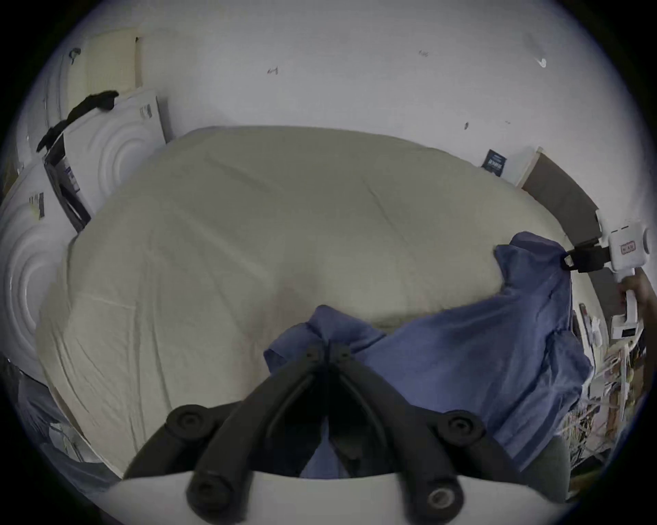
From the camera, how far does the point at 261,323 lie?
0.198 meters

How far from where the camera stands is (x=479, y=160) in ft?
2.629

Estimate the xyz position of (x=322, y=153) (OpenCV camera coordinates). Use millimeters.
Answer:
(-18, -303, 481)

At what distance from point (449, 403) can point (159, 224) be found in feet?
1.679

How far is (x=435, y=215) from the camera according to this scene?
0.358 metres

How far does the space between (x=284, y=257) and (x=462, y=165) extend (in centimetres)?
87.0

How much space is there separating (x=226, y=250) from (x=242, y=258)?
3.3cm

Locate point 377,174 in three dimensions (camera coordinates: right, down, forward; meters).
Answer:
(0.119, -0.216, 0.431)

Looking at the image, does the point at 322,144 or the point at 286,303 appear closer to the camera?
the point at 286,303

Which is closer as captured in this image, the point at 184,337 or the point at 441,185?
the point at 184,337

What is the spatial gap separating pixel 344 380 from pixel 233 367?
0.496ft

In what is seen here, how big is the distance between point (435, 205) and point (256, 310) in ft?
1.342

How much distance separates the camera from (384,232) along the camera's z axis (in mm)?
303

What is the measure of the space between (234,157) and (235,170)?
9.2 centimetres

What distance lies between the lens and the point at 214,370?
160mm

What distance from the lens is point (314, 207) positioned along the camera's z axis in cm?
32.1

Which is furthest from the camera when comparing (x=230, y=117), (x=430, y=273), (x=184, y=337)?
(x=230, y=117)

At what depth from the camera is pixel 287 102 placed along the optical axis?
0.671m

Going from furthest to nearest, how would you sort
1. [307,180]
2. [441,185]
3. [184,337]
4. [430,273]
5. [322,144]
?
1. [322,144]
2. [441,185]
3. [307,180]
4. [430,273]
5. [184,337]

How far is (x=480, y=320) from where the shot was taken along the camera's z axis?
204mm

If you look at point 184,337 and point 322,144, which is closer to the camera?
point 184,337

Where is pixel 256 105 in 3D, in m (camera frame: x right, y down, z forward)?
(-0.339, -0.742, 0.673)

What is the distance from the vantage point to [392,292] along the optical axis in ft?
0.786
